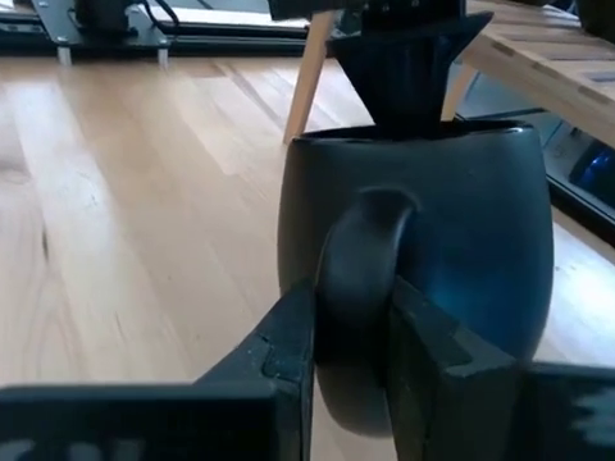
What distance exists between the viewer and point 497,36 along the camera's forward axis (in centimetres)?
22.8

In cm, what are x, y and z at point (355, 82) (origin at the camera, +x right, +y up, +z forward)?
(1.9, 6.0, 16.8)

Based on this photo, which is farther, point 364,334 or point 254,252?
point 254,252

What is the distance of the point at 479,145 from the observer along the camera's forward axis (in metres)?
0.116

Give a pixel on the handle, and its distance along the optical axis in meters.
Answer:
(351, 274), 0.095 meters

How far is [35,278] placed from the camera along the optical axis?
23.7 centimetres

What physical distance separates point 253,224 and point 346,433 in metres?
0.162

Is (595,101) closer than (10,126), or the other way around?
(595,101)

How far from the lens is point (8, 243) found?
24.9 cm

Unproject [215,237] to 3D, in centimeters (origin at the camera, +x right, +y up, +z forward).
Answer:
(-6.5, -0.5, 29.7)

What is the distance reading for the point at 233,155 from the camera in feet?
1.256

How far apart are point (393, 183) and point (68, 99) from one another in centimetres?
38.4

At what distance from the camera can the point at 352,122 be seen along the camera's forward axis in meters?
0.492

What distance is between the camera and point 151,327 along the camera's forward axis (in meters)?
0.232

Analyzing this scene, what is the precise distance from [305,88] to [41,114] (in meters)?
0.231

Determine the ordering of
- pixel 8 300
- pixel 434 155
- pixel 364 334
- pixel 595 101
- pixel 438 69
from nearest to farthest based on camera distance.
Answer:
1. pixel 364 334
2. pixel 434 155
3. pixel 438 69
4. pixel 595 101
5. pixel 8 300

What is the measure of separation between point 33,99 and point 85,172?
123 mm

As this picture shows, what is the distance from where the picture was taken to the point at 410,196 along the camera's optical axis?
0.111 metres
